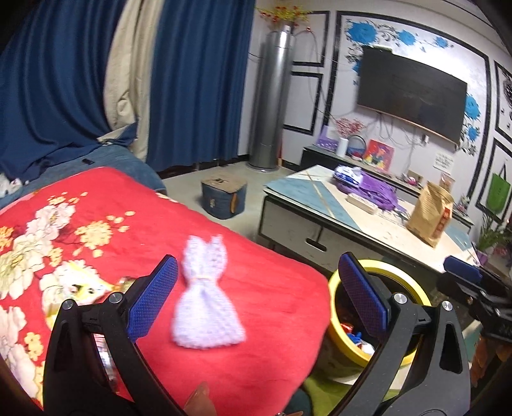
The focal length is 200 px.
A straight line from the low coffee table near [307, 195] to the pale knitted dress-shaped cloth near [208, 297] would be 78.1 cm long.
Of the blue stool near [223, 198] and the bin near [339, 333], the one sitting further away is the blue stool.
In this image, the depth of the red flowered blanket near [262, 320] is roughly 19.2 cm.
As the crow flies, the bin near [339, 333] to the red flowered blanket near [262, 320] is 14.5 cm.
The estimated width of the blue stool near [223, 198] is 32.7 cm.
